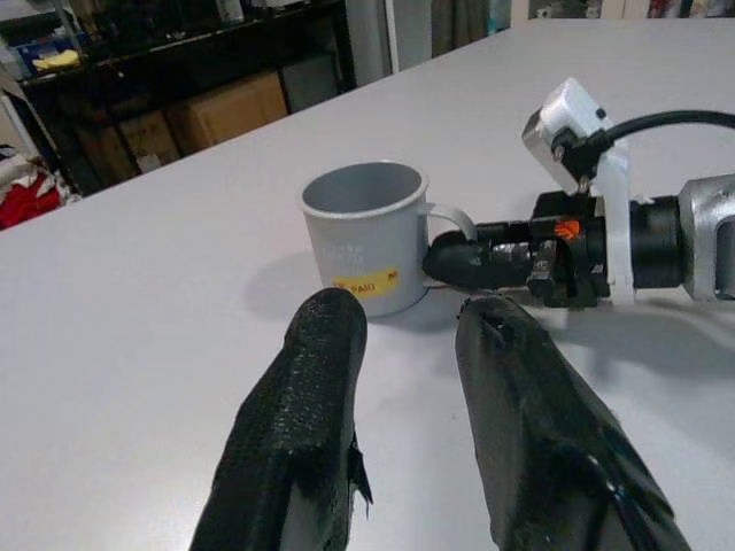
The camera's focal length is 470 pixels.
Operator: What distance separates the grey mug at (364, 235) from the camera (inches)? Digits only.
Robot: 11.1
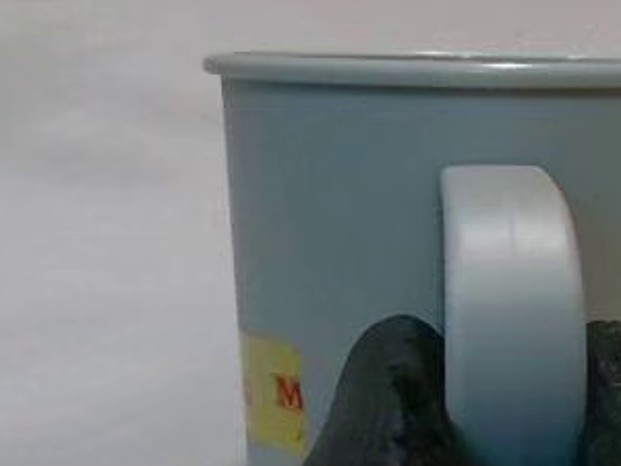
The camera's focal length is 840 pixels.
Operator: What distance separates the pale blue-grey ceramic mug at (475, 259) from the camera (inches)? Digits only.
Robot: 3.0
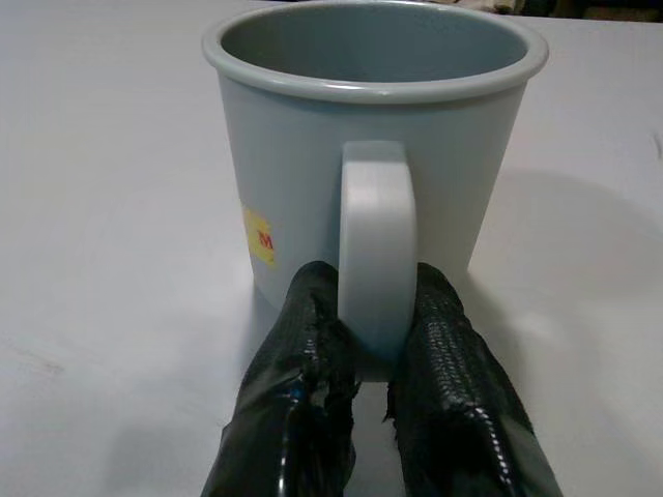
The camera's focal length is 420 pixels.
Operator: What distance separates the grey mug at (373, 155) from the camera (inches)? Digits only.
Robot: 3.0
